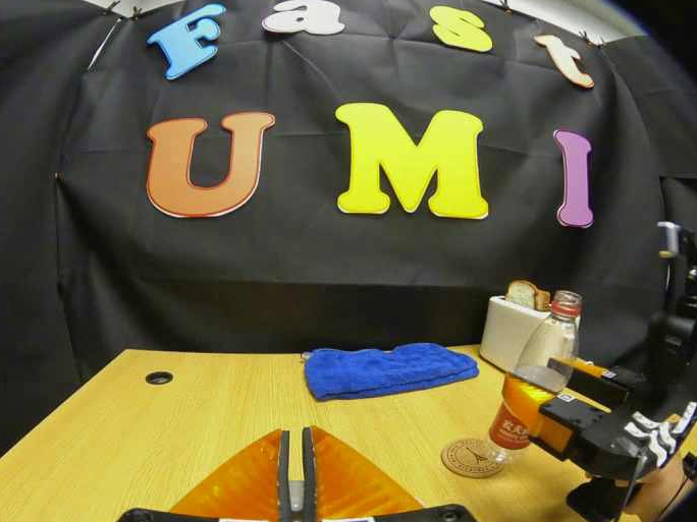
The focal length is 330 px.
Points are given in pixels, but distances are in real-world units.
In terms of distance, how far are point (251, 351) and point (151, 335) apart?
24.4 centimetres

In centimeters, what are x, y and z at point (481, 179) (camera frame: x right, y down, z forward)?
(31.1, -21.8, 69.2)

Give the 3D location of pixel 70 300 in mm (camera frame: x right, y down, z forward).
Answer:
(-652, 85, 560)

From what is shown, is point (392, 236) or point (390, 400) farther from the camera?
point (392, 236)

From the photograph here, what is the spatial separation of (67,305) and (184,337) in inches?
12.73

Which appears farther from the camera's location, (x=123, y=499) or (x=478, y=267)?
(x=478, y=267)

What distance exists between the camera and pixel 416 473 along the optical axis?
0.297m

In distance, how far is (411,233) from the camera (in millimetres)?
685

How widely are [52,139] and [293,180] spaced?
0.648 metres

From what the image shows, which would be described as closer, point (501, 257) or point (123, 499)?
point (123, 499)

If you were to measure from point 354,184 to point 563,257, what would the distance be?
0.567m

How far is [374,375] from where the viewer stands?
52.8cm

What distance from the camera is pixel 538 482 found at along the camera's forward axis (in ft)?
0.822

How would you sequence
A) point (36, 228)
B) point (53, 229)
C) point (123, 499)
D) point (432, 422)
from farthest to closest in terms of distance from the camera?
point (53, 229)
point (36, 228)
point (432, 422)
point (123, 499)

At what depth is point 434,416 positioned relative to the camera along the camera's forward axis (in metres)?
0.435

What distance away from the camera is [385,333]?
2.260 ft

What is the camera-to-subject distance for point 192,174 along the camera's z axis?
0.645m

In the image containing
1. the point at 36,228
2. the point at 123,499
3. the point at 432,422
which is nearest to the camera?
the point at 123,499

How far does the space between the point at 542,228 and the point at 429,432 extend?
60.3 centimetres

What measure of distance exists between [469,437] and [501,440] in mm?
116

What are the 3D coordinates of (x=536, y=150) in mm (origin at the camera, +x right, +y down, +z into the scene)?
(495, -337, 699)

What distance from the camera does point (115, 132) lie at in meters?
0.601

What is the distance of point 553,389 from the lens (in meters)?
0.239
